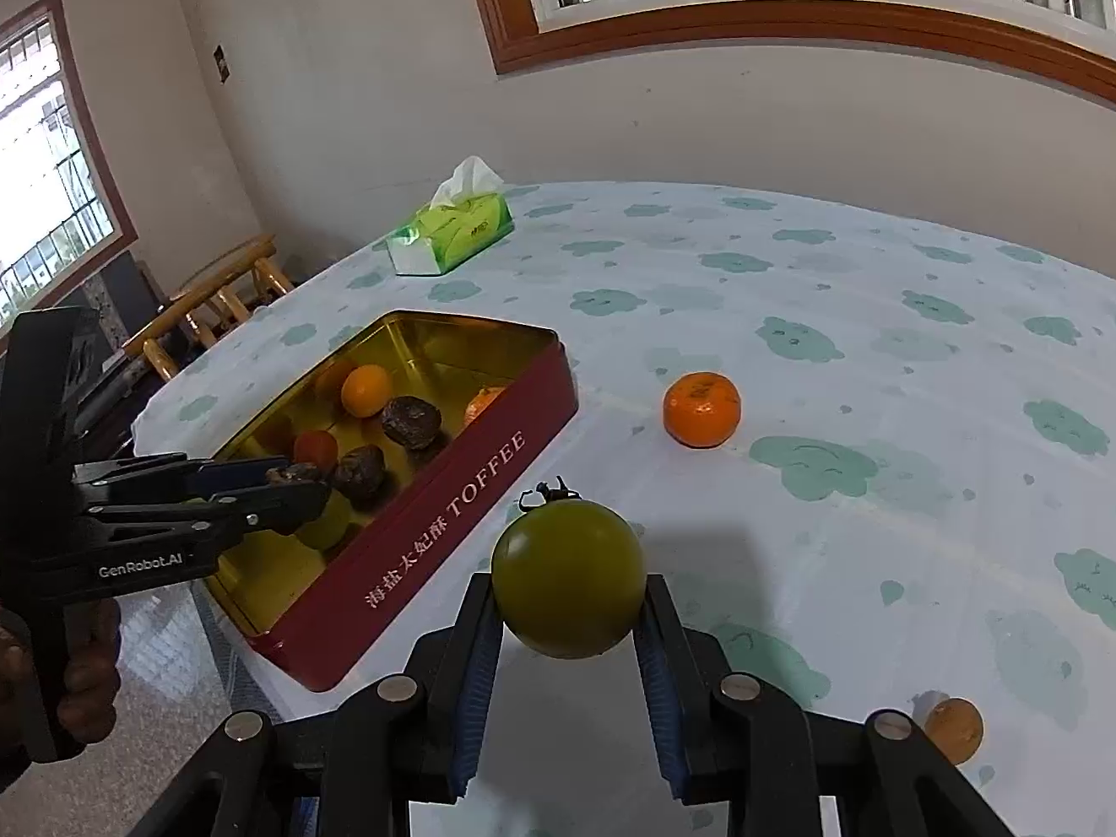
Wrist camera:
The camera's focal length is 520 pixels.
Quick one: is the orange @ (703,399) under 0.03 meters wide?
No
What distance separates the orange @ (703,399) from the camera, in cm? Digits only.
25.7
